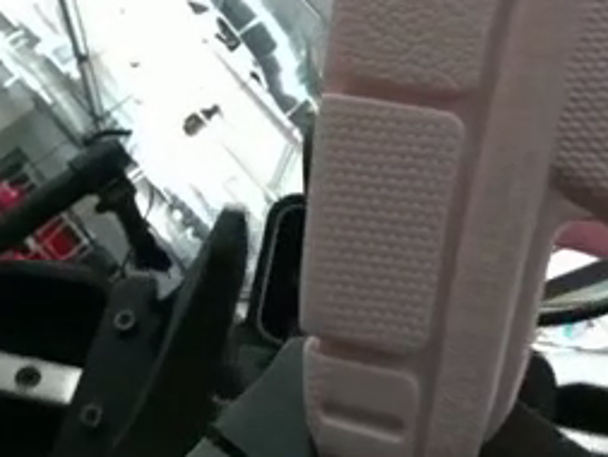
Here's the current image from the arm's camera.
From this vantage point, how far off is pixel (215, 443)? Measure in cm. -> Estimated at 7.3cm.
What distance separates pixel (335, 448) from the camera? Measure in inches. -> Somewhere near 3.0in.
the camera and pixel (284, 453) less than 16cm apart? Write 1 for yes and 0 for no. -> 1
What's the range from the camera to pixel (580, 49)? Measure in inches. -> The depth is 2.7in.
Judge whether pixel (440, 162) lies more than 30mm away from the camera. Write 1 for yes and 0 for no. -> 1
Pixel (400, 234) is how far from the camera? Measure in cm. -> Maybe 7.0cm.
